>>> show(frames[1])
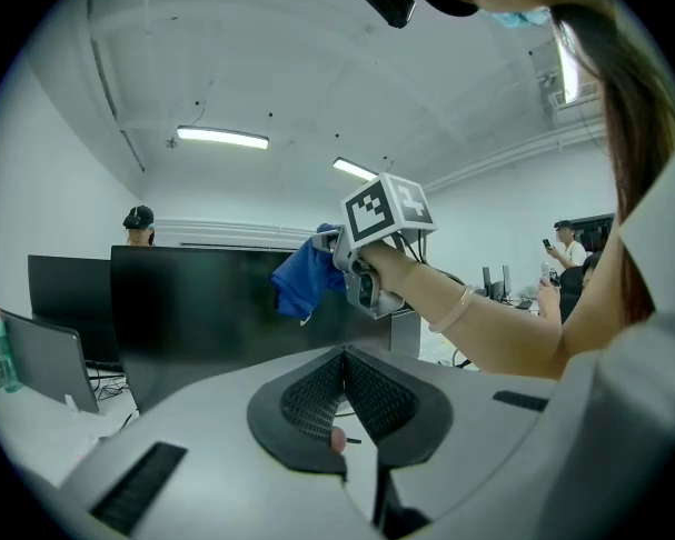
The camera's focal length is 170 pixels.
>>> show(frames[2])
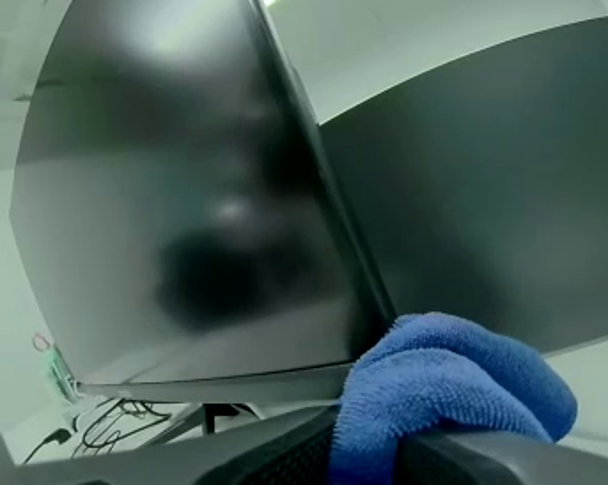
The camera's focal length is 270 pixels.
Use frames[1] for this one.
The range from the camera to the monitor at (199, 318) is 9.1 inches.
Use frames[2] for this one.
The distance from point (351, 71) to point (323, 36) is 22.3 inches.
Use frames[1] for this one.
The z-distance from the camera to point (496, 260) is 77.7 inches.
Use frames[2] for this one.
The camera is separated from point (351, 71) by 110.4 inches.
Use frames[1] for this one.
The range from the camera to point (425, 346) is 32.5 inches.
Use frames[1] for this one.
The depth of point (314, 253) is 11.8 inches.
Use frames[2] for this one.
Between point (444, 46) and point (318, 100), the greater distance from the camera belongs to point (318, 100).
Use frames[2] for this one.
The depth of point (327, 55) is 112.7 inches.
